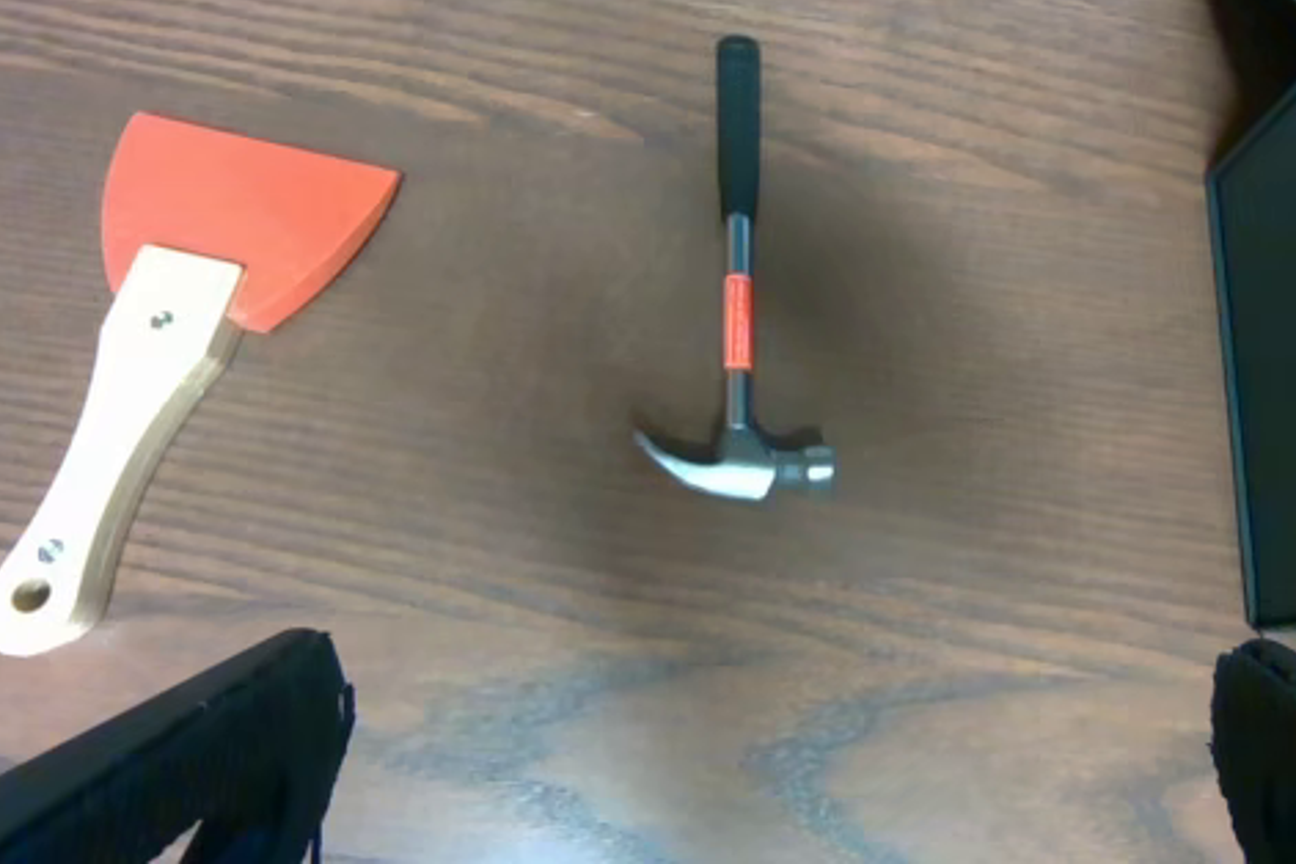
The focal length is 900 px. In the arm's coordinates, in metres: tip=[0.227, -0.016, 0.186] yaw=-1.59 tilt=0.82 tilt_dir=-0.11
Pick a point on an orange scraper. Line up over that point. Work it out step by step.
Orange scraper: pixel (240, 216)
Spot straight below the gripper: (714, 695)
Error right in the picture ≈ -0.171 m
Error up in the picture ≈ 0.153 m
Picture right, in the arm's axes = (cos(yaw), sin(yaw)) = (cos(-1.59), sin(-1.59)) = (-0.019, -1.000)
Picture up, in the arm's axes = (-sin(yaw), cos(yaw)) = (1.000, -0.019)
Move = error right × picture right + error up × picture up = -0.171 × (-0.019, -1.000) + 0.153 × (1.000, -0.019) = (0.156, 0.168) m
Goal = tip + move = (0.227, -0.016) + (0.156, 0.168) = (0.383, 0.152) m
Length of the move = √(0.156² + 0.168²) = 0.229 m
Lined up to begin with (within 0.02 m)? 0.229 ≥ 0.02, so no
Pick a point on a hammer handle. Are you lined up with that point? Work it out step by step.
Hammer handle: pixel (736, 53)
Spot straight below the gripper: (714, 695)
Error right in the picture ≈ -0.002 m
Error up in the picture ≈ 0.237 m
Picture right, in the arm's axes = (cos(yaw), sin(yaw)) = (cos(-1.59), sin(-1.59)) = (-0.019, -1.000)
Picture up, in the arm's axes = (-sin(yaw), cos(yaw)) = (1.000, -0.019)
Move = error right × picture right + error up × picture up = -0.002 × (-0.019, -1.000) + 0.237 × (1.000, -0.019) = (0.237, -0.003) m
Goal = tip + move = (0.227, -0.016) + (0.237, -0.003) = (0.464, -0.019) m
Length of the move = √(0.237² + (-0.003)²) = 0.237 m
Lined up (within 0.02 m)? 0.237 ≥ 0.02, so no
